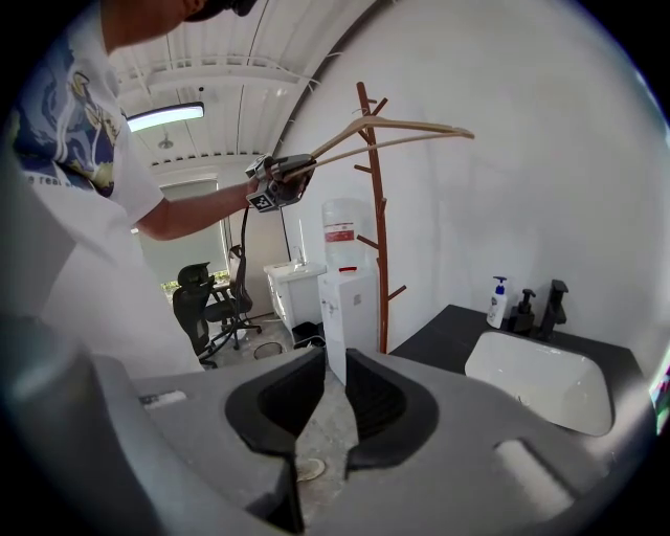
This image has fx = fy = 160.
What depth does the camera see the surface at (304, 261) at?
201 cm.
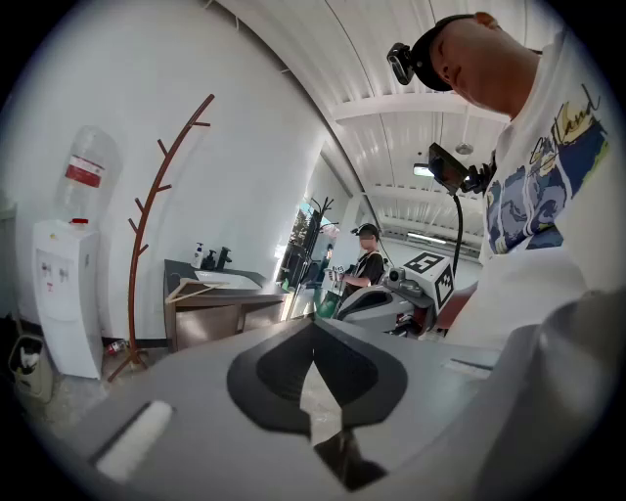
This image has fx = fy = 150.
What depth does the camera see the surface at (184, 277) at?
65 cm.
